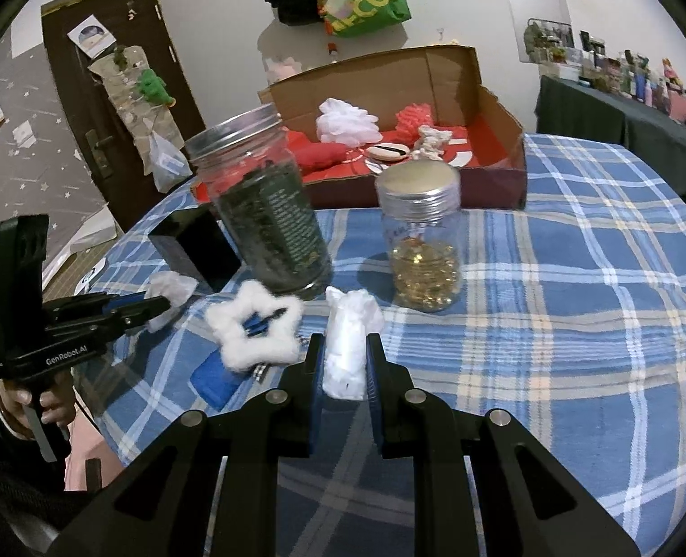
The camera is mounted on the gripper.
Check the photo: how much farther is the surface at (403, 344) than the surface at (394, 194)?
1.2 in
What's the camera depth reading for the white soft wad located at (347, 339)?
4.3 in
Checking: how far is the surface at (490, 393) from my camera right now?
4.4 in
